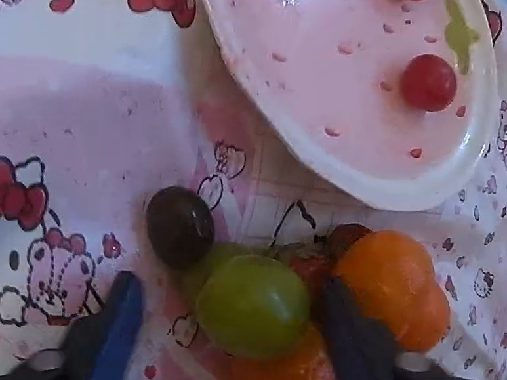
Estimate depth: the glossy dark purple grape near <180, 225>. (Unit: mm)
130 millimeters

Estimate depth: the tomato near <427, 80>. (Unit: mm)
181 millimeters

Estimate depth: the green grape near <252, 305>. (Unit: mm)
102 millimeters

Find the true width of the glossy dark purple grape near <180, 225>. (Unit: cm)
2.2 centimeters

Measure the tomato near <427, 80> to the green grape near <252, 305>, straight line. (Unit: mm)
148 millimeters

